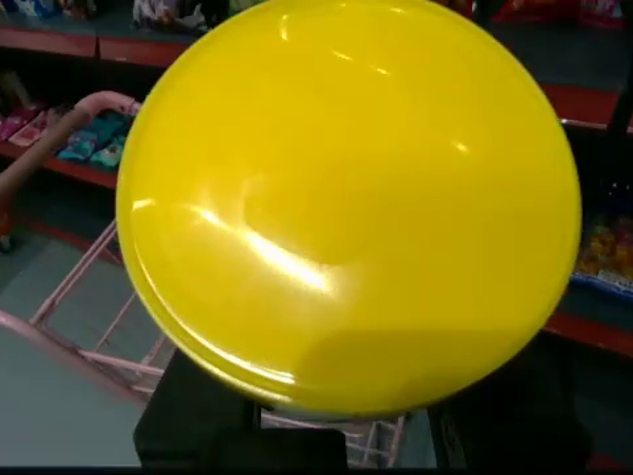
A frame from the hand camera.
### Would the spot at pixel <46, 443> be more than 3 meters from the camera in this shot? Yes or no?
No

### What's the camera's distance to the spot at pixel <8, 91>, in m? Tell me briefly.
The depth of the spot at pixel <8, 91> is 1.669 meters.

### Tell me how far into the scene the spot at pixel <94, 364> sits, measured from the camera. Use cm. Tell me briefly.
The spot at pixel <94, 364> lies at roughly 57.7 centimeters from the camera.

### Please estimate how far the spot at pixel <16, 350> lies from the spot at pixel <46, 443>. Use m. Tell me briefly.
The distance from the spot at pixel <16, 350> to the spot at pixel <46, 443> is 0.457 meters.

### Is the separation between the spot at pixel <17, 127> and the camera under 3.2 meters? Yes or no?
Yes

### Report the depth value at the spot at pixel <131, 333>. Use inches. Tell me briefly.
The distance from the camera to the spot at pixel <131, 333> is 59.3 inches.

